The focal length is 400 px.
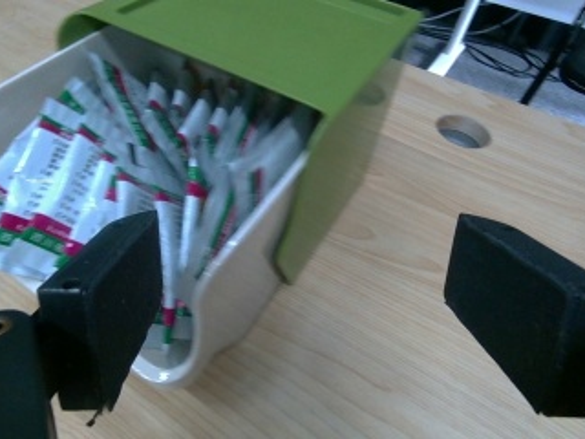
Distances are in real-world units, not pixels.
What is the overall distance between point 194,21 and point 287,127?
0.265 ft

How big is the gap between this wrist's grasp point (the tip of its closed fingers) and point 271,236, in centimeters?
5.6

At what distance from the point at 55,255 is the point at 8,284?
0.088 m

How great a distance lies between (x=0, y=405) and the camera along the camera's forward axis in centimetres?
4.5

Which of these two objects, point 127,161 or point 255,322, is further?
point 255,322

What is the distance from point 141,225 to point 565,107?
1.937 metres

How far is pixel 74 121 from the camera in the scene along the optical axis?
19.2 centimetres

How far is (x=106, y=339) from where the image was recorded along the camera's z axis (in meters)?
0.068

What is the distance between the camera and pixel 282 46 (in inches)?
7.51

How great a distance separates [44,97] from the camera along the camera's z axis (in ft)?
0.607

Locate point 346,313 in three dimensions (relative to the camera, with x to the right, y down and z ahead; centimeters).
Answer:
(3.2, 5.8, 24.5)

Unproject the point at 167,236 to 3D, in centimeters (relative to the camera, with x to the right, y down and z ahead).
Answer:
(-5.2, 0.7, 16.1)

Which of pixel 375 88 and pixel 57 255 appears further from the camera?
pixel 375 88

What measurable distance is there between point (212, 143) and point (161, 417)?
138mm

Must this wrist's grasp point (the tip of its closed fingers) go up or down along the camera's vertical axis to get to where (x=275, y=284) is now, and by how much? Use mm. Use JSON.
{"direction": "down", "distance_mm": 30}

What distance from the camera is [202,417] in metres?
0.196

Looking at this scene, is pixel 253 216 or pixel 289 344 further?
pixel 289 344

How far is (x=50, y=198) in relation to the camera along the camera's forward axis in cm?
17.4

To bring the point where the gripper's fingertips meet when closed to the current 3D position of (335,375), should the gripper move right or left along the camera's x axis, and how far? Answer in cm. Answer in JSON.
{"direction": "right", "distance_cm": 2.3}

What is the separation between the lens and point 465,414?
0.217m

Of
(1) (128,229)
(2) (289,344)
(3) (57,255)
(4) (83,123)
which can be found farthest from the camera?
(2) (289,344)

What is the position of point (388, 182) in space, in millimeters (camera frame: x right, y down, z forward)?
(77, -30, 327)

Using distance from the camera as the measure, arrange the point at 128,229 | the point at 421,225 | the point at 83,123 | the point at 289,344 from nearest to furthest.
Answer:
the point at 128,229 → the point at 83,123 → the point at 289,344 → the point at 421,225

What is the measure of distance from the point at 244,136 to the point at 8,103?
0.359ft

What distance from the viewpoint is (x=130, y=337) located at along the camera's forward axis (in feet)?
0.257

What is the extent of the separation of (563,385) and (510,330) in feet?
0.041

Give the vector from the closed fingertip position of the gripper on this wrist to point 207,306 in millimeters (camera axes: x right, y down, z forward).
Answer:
(-30, 21, 21)
